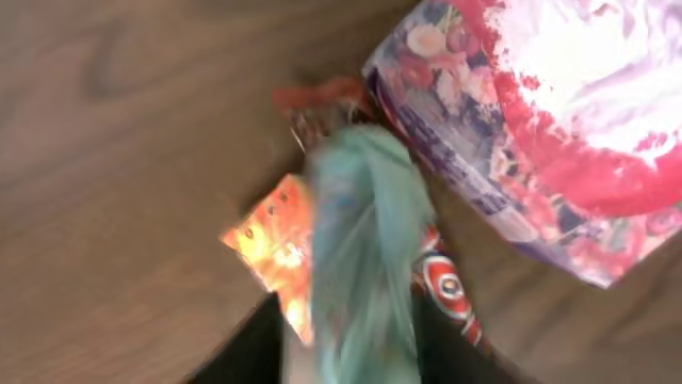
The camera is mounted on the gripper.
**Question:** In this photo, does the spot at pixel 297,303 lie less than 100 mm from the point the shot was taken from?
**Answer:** no

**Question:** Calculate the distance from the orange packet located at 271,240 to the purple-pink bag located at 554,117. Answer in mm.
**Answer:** 127

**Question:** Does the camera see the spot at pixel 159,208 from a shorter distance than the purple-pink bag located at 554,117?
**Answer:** no

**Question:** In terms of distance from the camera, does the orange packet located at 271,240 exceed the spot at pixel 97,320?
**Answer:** no

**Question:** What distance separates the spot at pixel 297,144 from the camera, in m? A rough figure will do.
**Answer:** 0.20

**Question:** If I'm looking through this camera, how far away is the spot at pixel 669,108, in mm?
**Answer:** 113

